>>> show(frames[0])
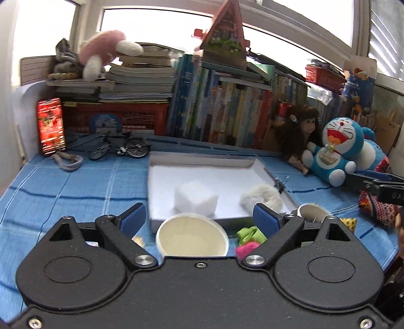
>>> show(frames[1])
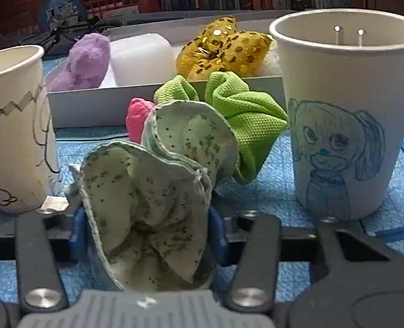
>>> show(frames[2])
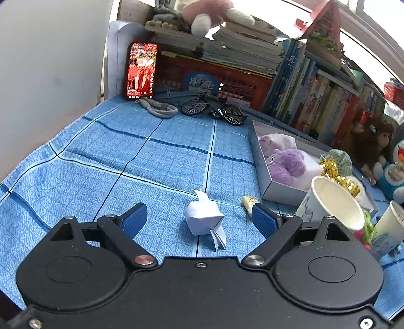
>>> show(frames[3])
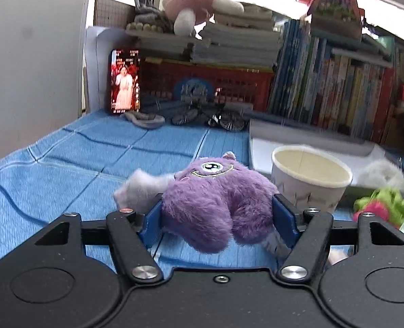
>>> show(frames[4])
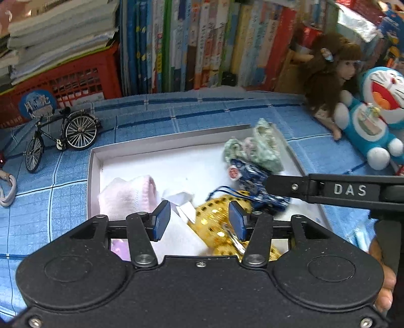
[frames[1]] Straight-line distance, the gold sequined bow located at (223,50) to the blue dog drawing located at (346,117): 149 millimetres.
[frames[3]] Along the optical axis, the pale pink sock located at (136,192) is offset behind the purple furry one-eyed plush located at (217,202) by 104 millimetres.
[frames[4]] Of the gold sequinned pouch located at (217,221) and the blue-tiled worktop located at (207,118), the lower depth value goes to the gold sequinned pouch.
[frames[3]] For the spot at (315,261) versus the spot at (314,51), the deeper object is the spot at (314,51).
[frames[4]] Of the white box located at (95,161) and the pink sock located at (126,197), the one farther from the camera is the white box.
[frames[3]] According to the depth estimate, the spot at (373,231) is 82 millimetres from the camera.
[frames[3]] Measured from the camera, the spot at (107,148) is 387 millimetres away.
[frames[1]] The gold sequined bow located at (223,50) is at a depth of 260 millimetres.
